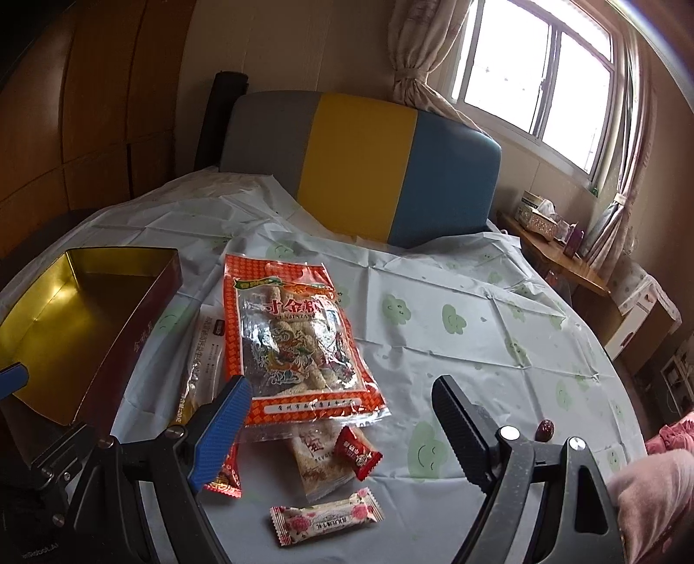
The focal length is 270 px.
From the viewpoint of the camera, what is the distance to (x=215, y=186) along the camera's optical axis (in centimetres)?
68.6

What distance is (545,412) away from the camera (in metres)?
0.27

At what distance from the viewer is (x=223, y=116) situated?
88.1cm

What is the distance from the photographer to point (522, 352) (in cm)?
36.1

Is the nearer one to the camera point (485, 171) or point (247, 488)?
point (247, 488)

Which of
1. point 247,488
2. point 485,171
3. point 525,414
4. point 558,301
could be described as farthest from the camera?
point 485,171

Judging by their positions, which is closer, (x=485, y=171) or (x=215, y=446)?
(x=215, y=446)

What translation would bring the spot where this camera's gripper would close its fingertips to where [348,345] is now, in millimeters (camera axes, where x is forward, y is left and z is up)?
(130, -5, -6)

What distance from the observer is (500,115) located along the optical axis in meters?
0.93

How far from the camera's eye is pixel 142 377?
215 mm

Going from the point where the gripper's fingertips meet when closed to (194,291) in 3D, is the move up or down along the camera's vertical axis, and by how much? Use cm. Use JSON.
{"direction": "up", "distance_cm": 5.2}

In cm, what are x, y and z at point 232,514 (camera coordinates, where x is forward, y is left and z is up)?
(14.3, 8.3, -16.2)

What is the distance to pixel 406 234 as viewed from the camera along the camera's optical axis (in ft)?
3.19

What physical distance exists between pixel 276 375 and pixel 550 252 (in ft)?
3.62

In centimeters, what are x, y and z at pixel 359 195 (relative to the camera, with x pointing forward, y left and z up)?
(92.5, -6.5, 39.5)

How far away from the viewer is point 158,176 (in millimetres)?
1068

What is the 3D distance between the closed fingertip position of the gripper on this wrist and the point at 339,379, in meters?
0.10

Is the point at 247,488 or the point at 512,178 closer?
the point at 247,488

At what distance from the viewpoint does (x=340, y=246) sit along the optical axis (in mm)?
492

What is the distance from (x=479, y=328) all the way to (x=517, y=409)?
0.15m

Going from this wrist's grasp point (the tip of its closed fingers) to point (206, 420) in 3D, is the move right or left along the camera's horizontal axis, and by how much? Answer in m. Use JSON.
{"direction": "left", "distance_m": 0.046}

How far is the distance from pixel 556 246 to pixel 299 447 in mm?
1374

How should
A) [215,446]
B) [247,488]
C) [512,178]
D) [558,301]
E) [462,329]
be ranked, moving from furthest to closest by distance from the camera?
[512,178]
[558,301]
[462,329]
[247,488]
[215,446]

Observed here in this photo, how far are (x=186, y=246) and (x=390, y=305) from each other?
0.36 meters

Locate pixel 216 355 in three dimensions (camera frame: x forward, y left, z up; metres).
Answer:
(0.247, 0.127, -0.054)

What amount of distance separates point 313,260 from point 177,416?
315mm

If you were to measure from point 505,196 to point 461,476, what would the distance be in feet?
4.53
